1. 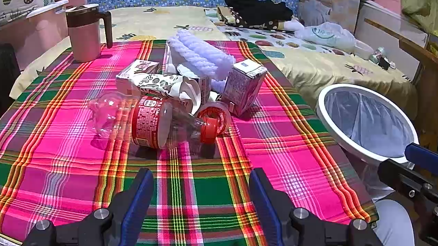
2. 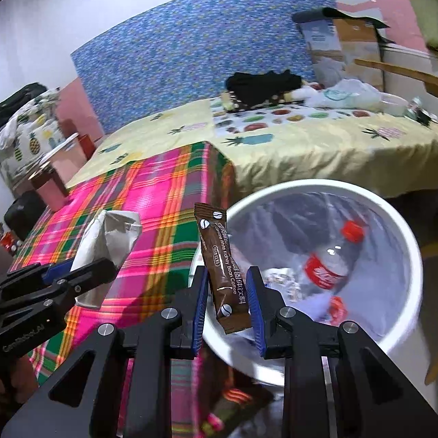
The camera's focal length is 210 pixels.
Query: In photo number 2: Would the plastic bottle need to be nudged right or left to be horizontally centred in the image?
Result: Left
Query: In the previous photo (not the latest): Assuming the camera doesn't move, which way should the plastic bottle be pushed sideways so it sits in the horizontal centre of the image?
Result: Right
